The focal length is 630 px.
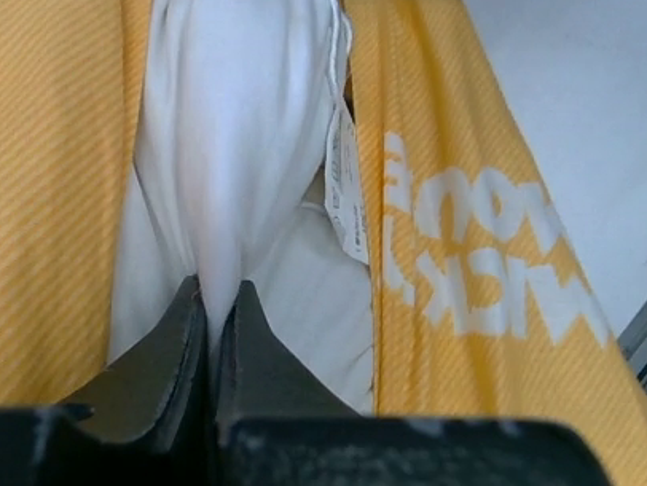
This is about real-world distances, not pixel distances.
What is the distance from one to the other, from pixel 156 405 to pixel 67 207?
3.08 inches

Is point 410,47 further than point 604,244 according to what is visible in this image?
No

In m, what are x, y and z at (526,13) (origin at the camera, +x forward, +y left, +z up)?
(0.418, -0.131, 0.149)

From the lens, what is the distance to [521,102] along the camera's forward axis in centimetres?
41.4

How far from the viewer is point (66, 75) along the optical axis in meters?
0.147

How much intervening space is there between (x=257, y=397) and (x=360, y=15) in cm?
17.6

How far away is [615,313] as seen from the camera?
419mm

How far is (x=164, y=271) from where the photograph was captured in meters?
0.150

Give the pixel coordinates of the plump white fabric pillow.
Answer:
(236, 99)

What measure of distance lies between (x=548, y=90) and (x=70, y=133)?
1.153 feet

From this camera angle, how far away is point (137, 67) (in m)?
0.159

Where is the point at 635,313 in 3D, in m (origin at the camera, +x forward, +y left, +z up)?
(0.423, -0.196, -0.044)

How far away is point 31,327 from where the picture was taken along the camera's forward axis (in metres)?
0.129

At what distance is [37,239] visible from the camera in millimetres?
132

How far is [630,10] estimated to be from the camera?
0.436m

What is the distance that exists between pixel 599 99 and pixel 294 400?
0.409 m

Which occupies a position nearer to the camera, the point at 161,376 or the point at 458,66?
the point at 161,376

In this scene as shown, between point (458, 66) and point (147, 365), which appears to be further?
point (458, 66)
